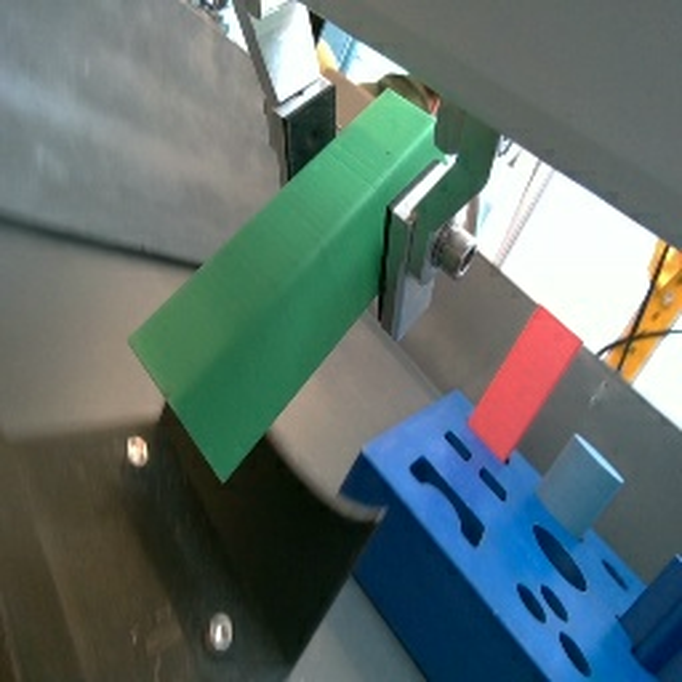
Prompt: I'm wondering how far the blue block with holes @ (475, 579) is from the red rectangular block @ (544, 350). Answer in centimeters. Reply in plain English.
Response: A string stretched from the red rectangular block @ (544, 350) to the blue block with holes @ (475, 579) would measure 18.6 cm.

